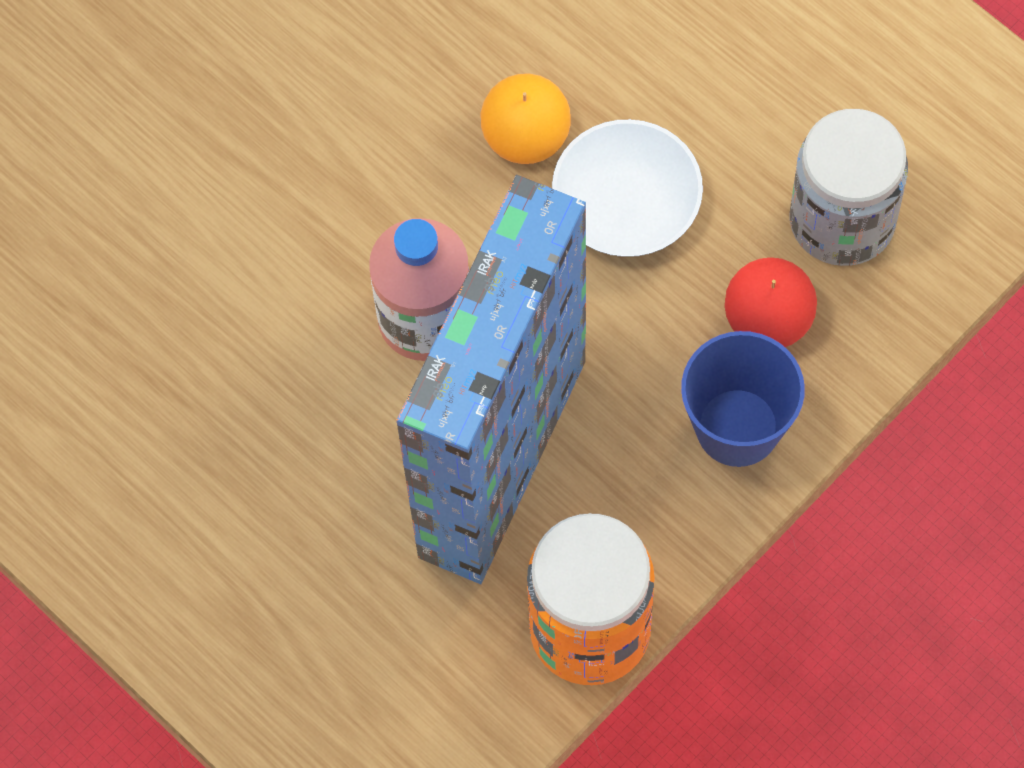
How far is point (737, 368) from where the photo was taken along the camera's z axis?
2.233 meters

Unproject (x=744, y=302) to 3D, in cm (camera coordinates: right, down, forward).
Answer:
(16.6, -5.8, 223.0)

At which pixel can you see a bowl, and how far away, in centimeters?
[631,186], 232.0 centimeters

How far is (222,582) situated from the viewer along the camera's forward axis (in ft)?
7.280

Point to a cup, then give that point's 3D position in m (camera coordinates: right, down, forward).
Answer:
(741, 396), at (0.166, 0.009, 2.258)

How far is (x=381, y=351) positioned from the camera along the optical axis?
7.482 feet

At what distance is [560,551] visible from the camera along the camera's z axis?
2077mm

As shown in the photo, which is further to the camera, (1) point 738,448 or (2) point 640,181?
(2) point 640,181

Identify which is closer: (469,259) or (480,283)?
(480,283)

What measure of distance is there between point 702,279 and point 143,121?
437 mm

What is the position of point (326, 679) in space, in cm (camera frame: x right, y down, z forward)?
(-13.0, 20.7, 219.1)

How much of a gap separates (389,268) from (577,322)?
136 millimetres

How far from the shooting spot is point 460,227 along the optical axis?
2.315 m

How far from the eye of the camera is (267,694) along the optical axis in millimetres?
2188

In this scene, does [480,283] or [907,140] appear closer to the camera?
[480,283]

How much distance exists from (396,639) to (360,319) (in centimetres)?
24.5

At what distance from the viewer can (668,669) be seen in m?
3.092

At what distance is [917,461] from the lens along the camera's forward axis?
10.386 ft

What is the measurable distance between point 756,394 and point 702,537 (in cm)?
11.4
